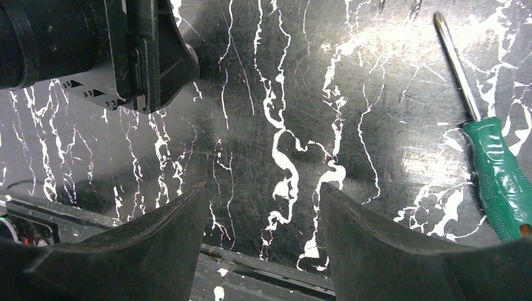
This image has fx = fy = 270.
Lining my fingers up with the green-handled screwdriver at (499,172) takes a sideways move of 14.6 cm right.
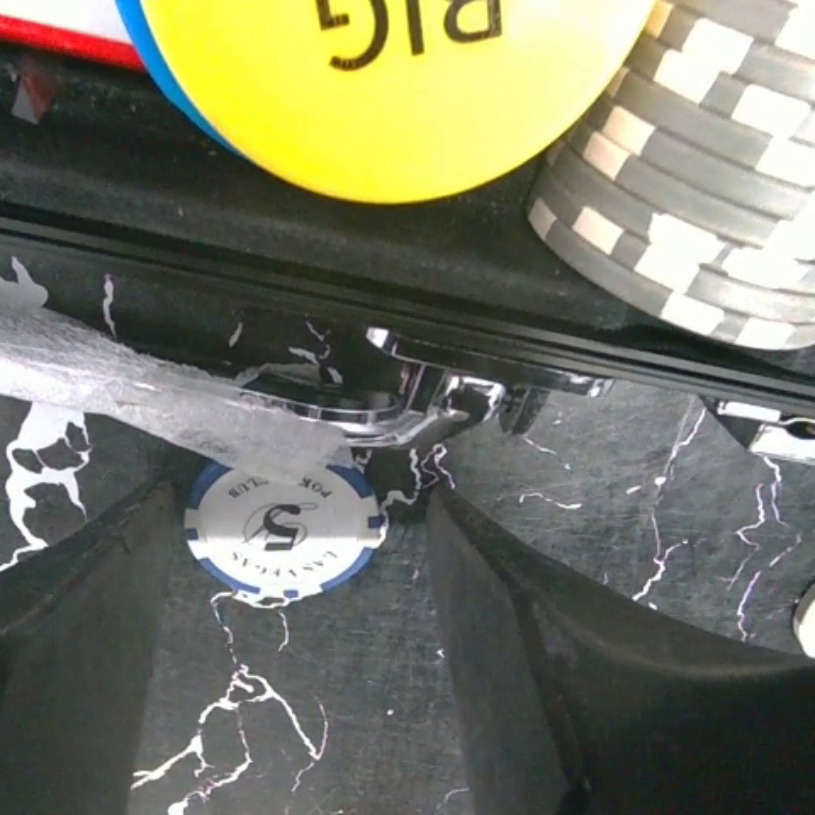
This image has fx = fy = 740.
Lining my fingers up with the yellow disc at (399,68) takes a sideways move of 1.1 cm right.
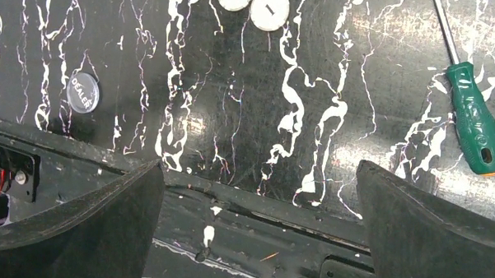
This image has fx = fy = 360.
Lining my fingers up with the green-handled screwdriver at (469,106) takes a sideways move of 15.8 cm right.
